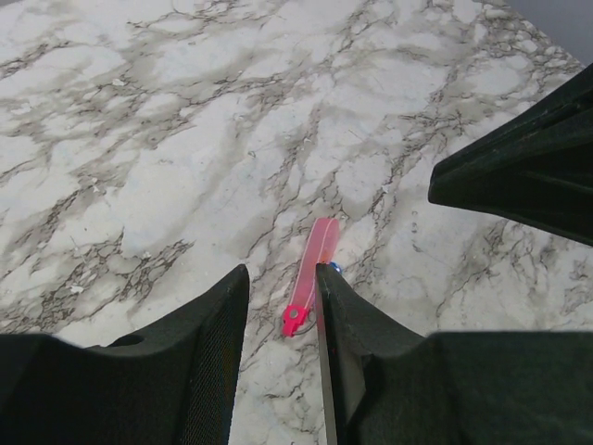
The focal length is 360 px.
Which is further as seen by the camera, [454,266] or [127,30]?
[127,30]

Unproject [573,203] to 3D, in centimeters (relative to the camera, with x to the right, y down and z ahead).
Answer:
(10.8, -0.9, 14.2)

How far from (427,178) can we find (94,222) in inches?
12.24

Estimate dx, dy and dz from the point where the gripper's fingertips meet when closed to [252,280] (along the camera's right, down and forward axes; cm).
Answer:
(-3.2, 2.5, 15.0)

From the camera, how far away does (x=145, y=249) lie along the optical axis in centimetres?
29.4

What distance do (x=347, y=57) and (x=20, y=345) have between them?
446 mm

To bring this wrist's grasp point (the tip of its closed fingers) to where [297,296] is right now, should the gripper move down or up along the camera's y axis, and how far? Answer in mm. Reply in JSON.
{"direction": "down", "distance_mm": 36}

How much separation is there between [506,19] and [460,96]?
18.4cm

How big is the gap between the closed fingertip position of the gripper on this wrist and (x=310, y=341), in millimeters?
157

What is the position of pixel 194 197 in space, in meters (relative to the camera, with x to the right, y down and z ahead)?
(-0.093, -0.027, 0.320)

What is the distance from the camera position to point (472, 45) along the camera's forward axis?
1.529 ft

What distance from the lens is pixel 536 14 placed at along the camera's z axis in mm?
527

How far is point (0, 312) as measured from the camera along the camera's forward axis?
0.259 metres

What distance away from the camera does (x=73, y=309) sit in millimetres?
268

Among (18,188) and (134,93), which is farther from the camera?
(134,93)

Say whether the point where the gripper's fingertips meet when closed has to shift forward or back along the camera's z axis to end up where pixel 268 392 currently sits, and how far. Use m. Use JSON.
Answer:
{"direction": "forward", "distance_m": 0.119}

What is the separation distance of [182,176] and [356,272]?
0.578 ft

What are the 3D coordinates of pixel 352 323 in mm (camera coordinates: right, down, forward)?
(12, 22, 84)

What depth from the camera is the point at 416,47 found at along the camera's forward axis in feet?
1.465

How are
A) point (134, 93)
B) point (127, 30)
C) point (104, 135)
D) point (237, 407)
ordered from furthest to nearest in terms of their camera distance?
point (127, 30) → point (134, 93) → point (104, 135) → point (237, 407)

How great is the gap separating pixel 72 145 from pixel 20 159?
42 mm

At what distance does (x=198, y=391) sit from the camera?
0.070 metres

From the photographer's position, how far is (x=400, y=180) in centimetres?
36.3

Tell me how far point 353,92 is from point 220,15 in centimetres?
17.7

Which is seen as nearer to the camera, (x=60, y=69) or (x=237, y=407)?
(x=237, y=407)

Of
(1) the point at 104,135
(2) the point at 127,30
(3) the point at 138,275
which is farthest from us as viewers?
(2) the point at 127,30

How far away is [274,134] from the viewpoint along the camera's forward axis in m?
0.360
